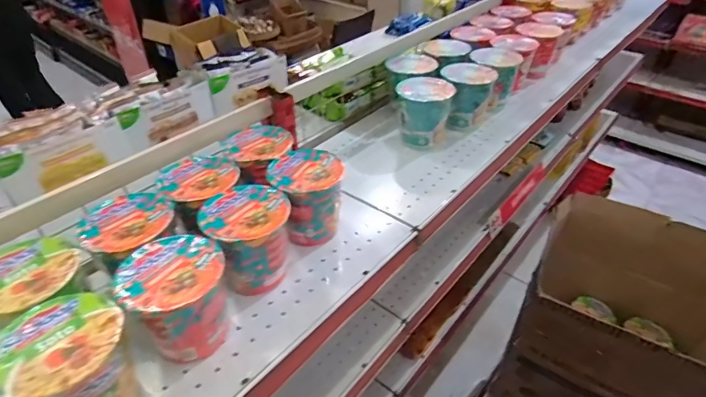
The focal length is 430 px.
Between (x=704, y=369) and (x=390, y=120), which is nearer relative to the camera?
(x=704, y=369)

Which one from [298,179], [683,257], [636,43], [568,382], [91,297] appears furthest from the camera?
[636,43]

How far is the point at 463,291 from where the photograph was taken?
1145mm

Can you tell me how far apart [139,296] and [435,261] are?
24.50 inches

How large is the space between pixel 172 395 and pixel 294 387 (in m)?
0.289

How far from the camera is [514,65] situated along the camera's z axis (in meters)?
0.927

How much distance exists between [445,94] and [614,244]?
65.8 centimetres

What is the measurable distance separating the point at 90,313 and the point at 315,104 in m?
0.649

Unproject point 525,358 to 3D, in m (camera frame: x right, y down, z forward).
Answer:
(0.365, 0.338, 0.917)

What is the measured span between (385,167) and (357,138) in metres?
0.122

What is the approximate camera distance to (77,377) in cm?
35.8

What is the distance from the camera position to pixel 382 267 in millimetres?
616

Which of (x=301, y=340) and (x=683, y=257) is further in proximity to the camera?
(x=683, y=257)

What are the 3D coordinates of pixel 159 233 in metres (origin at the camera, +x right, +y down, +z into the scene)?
(-0.227, 0.041, 0.503)

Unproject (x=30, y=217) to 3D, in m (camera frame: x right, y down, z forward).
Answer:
(-0.453, 0.027, 0.600)

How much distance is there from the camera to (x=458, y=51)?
0.957m

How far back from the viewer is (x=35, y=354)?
367 mm

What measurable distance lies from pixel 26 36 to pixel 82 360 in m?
2.511

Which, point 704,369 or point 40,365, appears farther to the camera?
point 704,369

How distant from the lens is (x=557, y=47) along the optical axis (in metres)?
1.073

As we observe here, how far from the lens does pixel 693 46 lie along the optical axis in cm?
208.9

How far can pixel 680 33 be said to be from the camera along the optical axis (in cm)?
190.3

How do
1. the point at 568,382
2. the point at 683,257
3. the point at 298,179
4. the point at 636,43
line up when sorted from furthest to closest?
the point at 636,43
the point at 683,257
the point at 568,382
the point at 298,179
